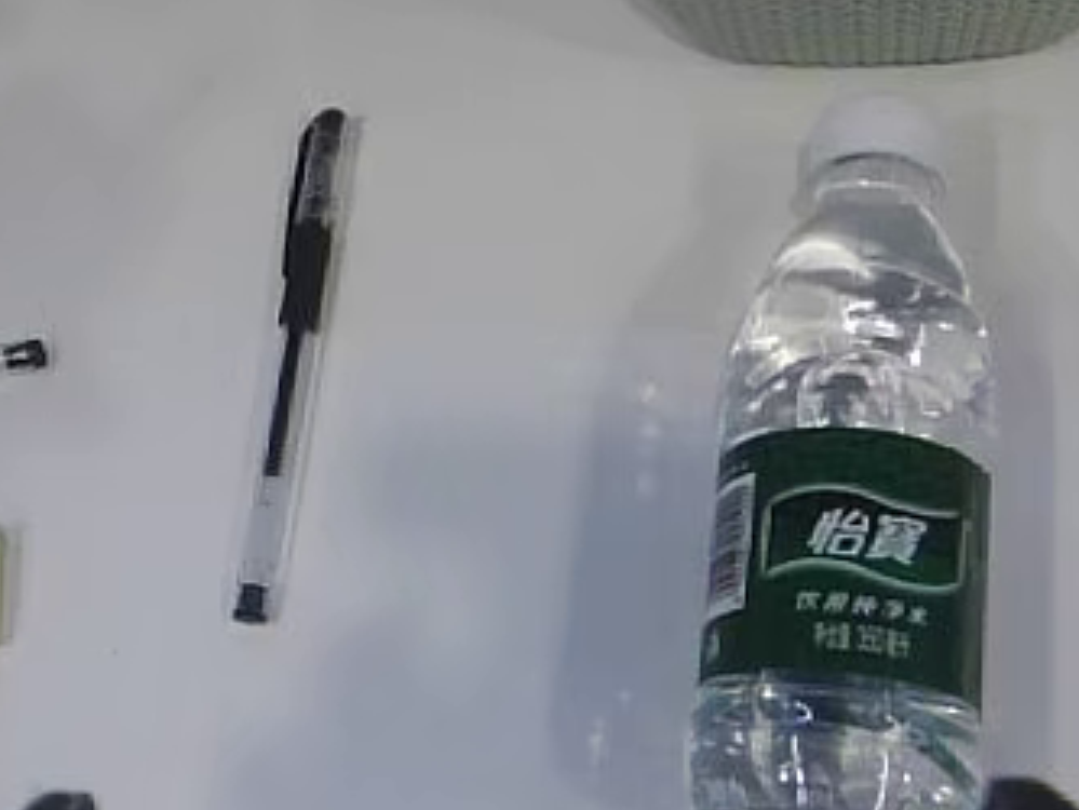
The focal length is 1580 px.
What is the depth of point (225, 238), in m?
0.45
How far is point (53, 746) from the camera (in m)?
0.40
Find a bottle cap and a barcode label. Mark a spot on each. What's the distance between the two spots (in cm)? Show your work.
Bottle cap: at (863, 124), depth ≈ 37.5 cm
Barcode label: at (740, 497), depth ≈ 34.0 cm
Offset across the image ≈ 9.4 cm
Depth offset = 37.5 - 34.0 = 3.5 cm
Total distance = sqrt(offset across the image^2 + depth offset^2) = sqrt(9.4^2 + 3.5^2) = 10.0 cm
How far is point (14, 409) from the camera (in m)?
0.44
